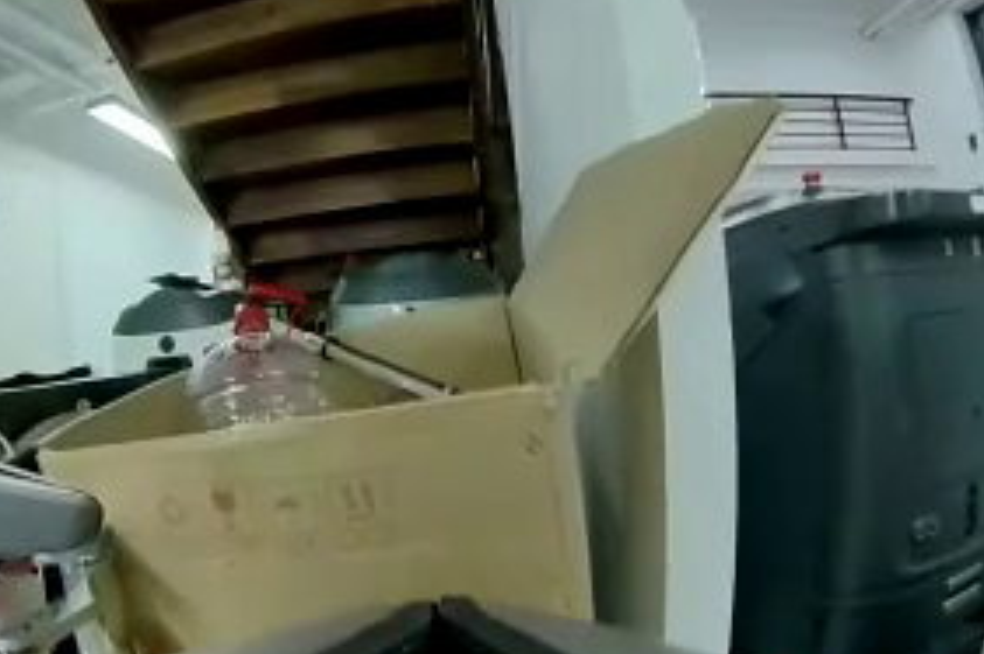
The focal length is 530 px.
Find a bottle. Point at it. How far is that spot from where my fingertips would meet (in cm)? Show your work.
Where the fingertips would meet: at (398, 581), depth ≈ 10.7 cm
Bottle: at (257, 379), depth ≈ 77.9 cm
Forward = object depth − fingertip depth = 77.9 − 10.7 = 67.2 cm
Right of the fingertips ≈ -25.7 cm
Down from the fingertips ≈ 1.7 cm
Total distance = √(forward² + right² + down²) = √(67.2² + (-25.7)² + 1.7²) = 72.0 cm
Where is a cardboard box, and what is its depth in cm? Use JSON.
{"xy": [246, 536], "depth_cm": 42.8}
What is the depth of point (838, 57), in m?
5.017
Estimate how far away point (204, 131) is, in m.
1.965
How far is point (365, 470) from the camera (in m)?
0.399
